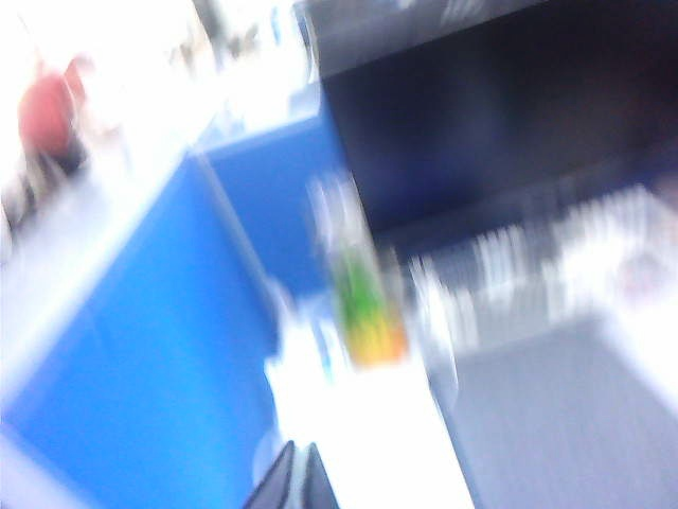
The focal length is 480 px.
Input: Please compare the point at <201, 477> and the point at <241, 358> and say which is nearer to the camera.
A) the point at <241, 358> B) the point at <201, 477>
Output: B
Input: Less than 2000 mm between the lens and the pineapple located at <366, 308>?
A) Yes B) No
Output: A
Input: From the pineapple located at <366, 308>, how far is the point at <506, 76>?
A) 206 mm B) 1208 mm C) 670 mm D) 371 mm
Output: D
